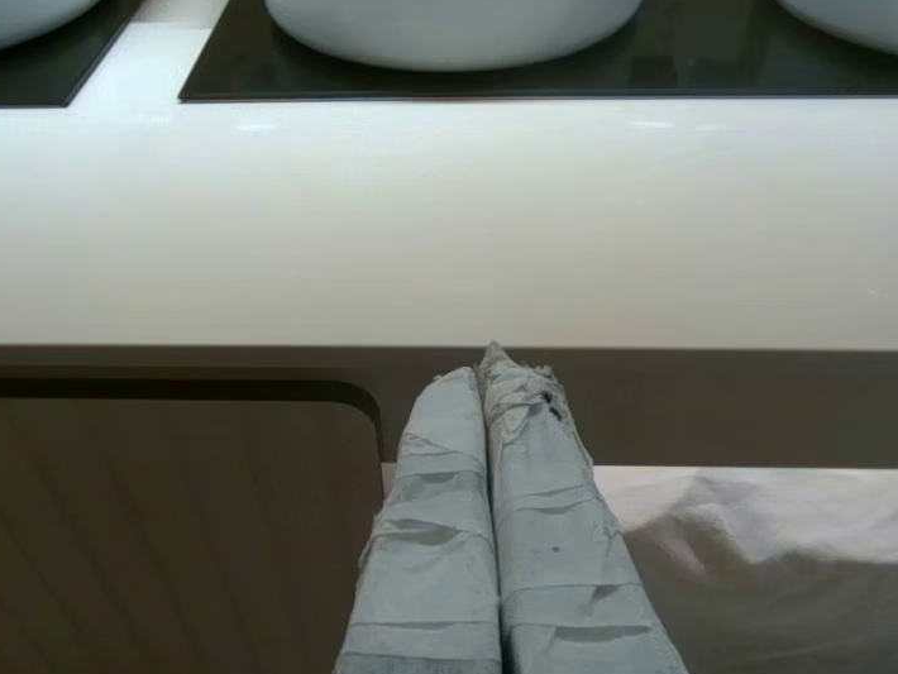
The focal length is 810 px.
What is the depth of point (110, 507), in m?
0.492
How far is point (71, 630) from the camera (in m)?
0.627
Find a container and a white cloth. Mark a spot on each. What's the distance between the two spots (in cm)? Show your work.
Container: at (443, 23), depth ≈ 55.0 cm
White cloth: at (864, 589), depth ≈ 66.0 cm
Gap in the image plane ≈ 53.9 cm
Depth gap = 66.0 − 55.0 = 11.0 cm
Distance = √(gap in the image plane² + depth gap²) = √(53.9² + 11.0²) = 55.0 cm
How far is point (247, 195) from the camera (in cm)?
47.8
